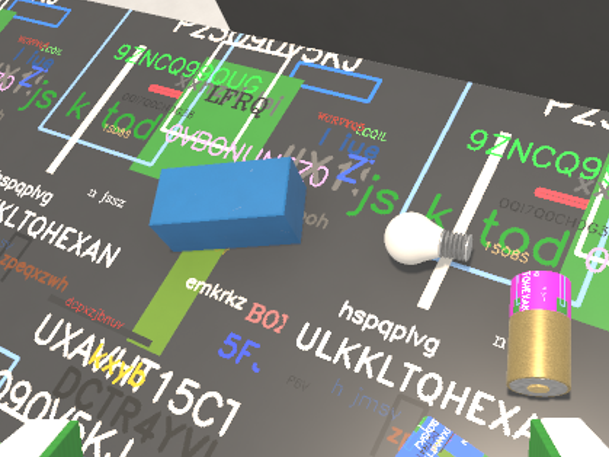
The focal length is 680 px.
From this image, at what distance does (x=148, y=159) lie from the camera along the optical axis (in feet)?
1.75

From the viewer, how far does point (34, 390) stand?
1.490ft

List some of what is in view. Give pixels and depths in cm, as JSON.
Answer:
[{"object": "block", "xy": [230, 205], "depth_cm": 43.8}, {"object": "bulb", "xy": [423, 240], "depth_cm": 39.7}, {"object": "battery", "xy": [539, 334], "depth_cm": 34.2}]

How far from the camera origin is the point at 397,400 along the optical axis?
37.9cm

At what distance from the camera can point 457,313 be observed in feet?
1.30

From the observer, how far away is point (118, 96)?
0.58 metres

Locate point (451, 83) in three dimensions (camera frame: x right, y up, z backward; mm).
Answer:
(105, 104, -488)

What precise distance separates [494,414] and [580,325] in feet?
0.23

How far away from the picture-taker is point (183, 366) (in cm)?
43.1

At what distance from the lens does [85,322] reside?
471 mm

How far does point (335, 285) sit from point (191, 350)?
0.10 metres

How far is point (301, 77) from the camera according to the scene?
1.747ft

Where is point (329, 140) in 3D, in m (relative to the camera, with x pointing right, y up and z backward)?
(0.018, 0.063, -0.493)
